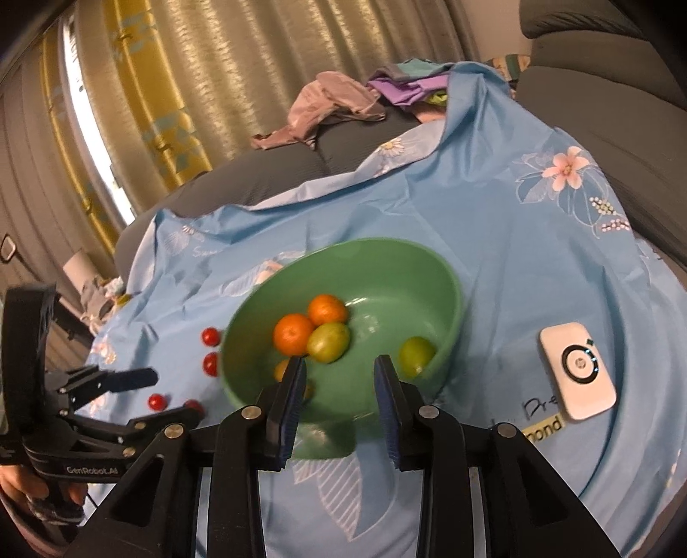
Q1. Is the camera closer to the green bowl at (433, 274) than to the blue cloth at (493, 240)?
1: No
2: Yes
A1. 2

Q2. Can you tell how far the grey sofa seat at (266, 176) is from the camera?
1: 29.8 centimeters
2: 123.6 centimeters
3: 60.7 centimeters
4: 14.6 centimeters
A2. 3

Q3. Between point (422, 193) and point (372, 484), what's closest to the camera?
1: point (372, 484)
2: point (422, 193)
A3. 1

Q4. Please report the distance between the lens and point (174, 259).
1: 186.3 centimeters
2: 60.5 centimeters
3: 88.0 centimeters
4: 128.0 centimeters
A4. 2

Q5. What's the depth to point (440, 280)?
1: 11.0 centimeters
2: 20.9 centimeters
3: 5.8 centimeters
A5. 2

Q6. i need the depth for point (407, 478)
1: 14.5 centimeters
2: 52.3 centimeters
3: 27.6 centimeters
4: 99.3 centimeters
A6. 1

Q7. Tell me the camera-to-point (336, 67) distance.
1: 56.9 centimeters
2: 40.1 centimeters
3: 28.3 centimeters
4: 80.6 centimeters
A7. 4

